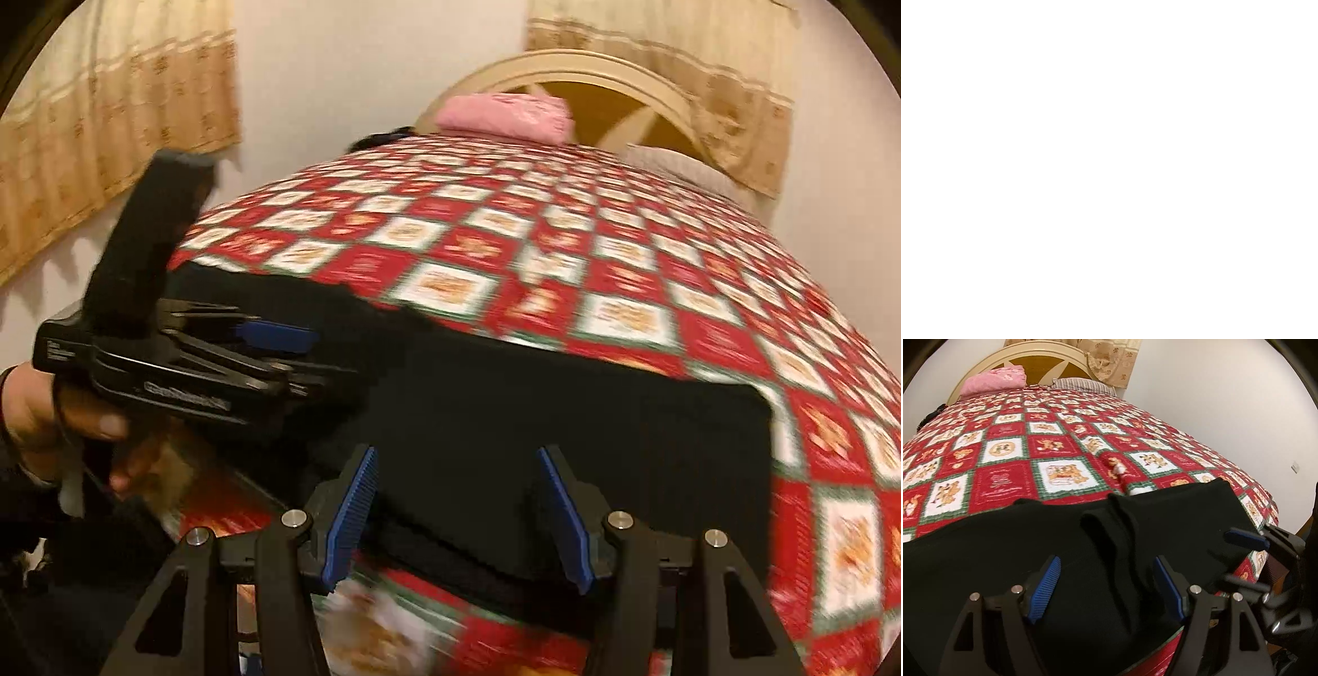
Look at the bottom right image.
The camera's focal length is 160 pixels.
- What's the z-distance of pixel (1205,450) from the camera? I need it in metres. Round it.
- 0.52m
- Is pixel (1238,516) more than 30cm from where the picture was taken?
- no
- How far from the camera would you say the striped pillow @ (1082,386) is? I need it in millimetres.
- 968mm
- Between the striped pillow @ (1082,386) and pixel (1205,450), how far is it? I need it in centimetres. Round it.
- 109cm
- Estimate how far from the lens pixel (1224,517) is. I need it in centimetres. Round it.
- 19cm
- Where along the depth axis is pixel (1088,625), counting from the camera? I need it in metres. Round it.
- 0.09m
